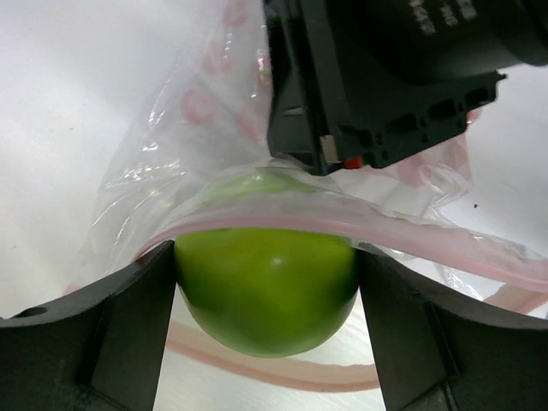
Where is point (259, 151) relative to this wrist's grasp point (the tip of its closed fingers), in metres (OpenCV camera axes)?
(-0.009, -0.059, 0.079)

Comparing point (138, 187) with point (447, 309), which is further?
point (138, 187)

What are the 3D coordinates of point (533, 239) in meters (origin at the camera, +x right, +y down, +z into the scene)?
(0.185, 0.022, 0.237)

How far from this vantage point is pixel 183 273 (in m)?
0.13

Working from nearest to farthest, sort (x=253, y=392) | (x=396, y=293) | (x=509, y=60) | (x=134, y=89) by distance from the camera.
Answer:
(x=509, y=60), (x=396, y=293), (x=253, y=392), (x=134, y=89)

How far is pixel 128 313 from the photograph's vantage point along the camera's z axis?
0.305 feet

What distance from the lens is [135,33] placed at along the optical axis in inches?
9.34

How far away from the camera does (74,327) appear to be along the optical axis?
2.69 inches

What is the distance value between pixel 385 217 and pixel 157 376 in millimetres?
161

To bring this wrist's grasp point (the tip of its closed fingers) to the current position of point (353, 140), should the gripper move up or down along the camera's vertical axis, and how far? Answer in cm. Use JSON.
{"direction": "up", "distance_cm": 4.0}

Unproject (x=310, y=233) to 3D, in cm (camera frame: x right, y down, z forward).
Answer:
(1.2, 0.9, 11.9)

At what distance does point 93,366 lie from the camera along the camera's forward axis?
7.6cm

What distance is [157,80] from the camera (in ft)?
0.76

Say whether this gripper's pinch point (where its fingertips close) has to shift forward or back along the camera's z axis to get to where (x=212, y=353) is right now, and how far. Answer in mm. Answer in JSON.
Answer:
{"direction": "forward", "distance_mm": 58}

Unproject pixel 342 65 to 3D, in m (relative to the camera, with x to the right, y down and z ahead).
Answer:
(0.018, -0.038, 0.089)

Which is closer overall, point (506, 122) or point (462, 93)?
point (462, 93)

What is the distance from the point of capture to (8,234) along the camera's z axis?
0.21 m

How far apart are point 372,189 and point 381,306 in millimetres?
126

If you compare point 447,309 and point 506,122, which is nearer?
point 447,309

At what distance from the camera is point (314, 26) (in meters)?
0.09

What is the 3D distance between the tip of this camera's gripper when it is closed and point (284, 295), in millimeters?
38

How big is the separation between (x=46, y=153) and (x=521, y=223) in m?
0.33

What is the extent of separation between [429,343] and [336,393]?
152 mm

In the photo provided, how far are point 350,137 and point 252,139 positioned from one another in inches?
5.41

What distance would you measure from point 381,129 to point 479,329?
0.195ft

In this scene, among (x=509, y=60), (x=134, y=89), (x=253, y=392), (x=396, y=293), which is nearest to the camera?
(x=509, y=60)

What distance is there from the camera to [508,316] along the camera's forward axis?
7.1cm
